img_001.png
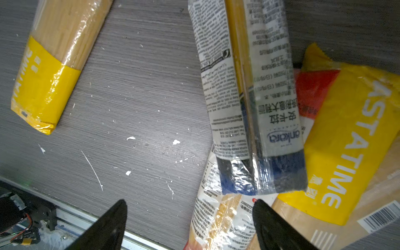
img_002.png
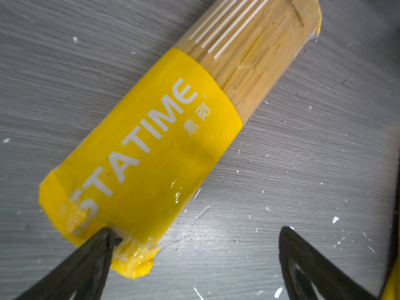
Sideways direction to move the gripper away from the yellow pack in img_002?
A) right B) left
A
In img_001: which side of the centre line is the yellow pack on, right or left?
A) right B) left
A
